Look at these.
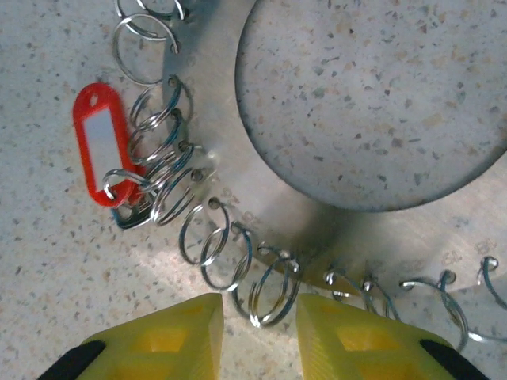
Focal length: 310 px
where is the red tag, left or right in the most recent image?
Left.
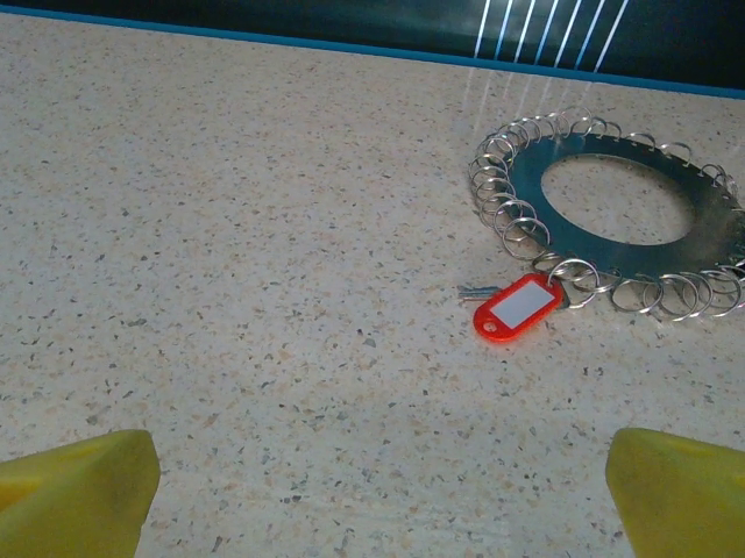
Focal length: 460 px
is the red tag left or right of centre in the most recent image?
Right.
